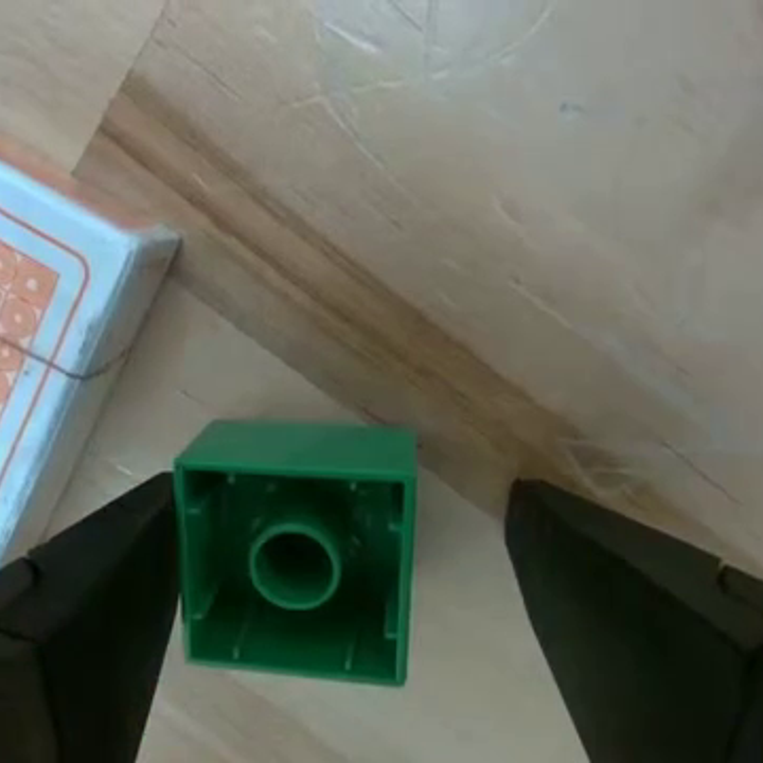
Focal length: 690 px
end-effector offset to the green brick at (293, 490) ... 1.0 cm to the left / 0.6 cm up / 0.7 cm back
